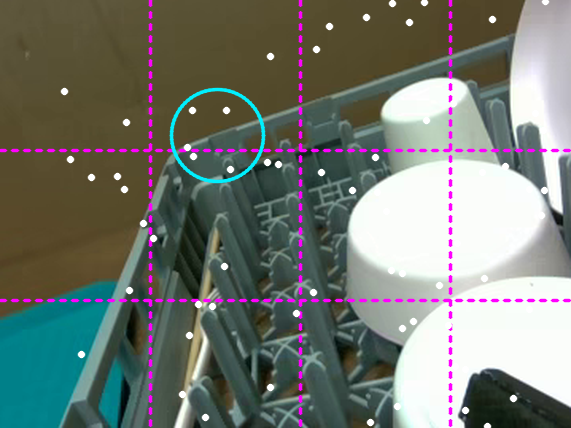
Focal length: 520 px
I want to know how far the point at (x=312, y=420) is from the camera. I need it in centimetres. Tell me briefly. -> Depth: 28.7 cm.
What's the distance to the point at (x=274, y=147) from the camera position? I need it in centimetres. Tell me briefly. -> It's roughly 52.1 cm from the lens.
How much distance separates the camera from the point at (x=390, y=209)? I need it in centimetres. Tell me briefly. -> 29.8 cm.
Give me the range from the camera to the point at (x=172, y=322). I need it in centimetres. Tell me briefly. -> I'd estimate 35.0 cm.
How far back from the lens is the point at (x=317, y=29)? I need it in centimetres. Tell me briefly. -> I'd estimate 56.2 cm.
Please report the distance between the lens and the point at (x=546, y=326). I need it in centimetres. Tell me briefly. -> Estimated at 19.5 cm.
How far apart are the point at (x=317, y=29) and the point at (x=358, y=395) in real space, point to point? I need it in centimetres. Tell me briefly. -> Roughly 40.0 cm.
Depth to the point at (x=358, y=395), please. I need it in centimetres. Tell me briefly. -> Maybe 29.9 cm.
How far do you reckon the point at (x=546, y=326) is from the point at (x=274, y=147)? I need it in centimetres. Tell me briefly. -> Around 35.9 cm.
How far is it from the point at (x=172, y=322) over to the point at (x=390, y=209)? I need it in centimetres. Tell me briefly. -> ~16.5 cm
